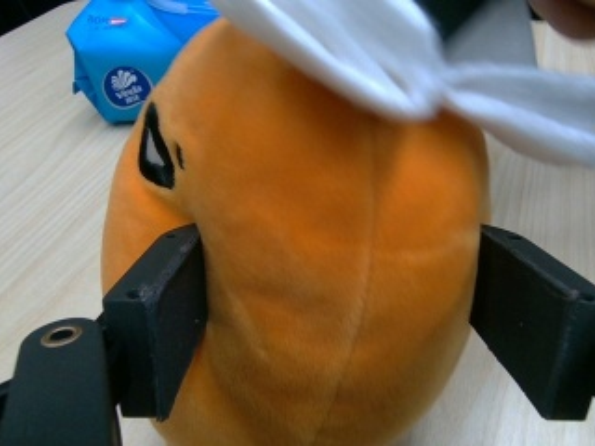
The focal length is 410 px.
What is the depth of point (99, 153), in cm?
28.1
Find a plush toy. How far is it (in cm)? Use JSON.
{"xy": [305, 151], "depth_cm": 7.7}
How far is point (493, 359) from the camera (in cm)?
15.9
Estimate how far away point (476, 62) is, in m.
0.072
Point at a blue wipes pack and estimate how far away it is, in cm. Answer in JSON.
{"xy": [127, 34], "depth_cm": 25.9}
